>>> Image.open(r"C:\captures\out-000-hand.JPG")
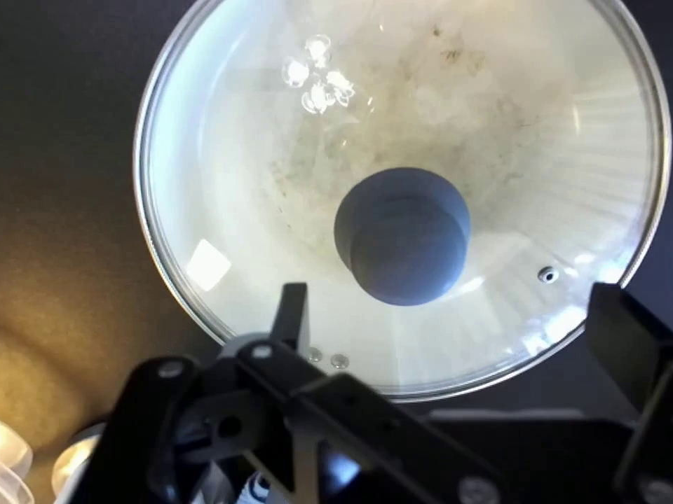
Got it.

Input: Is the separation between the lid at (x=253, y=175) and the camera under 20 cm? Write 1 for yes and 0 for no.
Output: 0
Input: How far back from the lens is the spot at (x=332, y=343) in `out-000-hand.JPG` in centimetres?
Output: 37.4 cm
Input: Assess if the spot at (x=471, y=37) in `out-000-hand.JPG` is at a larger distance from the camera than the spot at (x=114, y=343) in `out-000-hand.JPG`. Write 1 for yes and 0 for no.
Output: 0
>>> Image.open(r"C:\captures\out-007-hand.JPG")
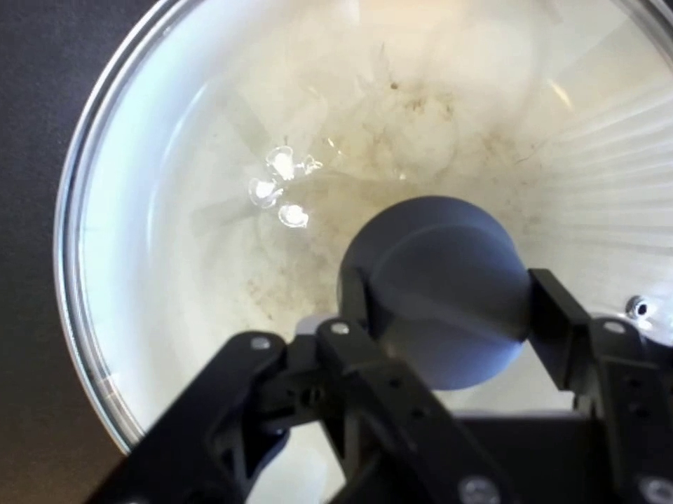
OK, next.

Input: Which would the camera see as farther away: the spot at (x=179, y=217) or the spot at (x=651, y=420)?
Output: The spot at (x=179, y=217)
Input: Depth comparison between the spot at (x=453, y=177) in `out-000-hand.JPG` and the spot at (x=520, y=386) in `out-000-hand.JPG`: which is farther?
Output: The spot at (x=520, y=386) in `out-000-hand.JPG`
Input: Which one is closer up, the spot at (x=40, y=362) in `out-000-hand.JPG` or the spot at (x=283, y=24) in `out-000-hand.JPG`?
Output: The spot at (x=283, y=24) in `out-000-hand.JPG`
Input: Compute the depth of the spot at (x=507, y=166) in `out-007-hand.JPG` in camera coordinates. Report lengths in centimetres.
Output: 26.5 cm
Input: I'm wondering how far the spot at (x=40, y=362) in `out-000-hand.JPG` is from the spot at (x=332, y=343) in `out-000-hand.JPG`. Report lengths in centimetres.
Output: 24.1 cm
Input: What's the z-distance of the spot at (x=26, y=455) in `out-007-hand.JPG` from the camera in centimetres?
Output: 28.2 cm
